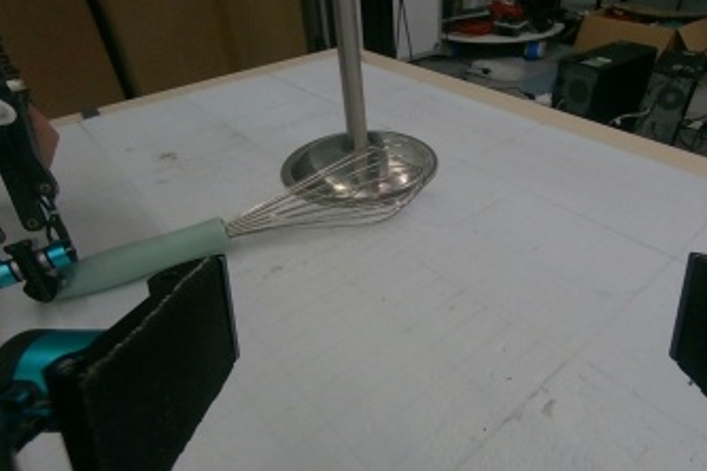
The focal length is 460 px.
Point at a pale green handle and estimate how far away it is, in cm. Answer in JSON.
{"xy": [126, 264], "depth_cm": 30.7}
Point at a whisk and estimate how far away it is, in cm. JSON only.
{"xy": [355, 194], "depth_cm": 39.1}
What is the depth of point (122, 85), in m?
1.770
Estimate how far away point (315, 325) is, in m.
0.281
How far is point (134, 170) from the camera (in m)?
0.449
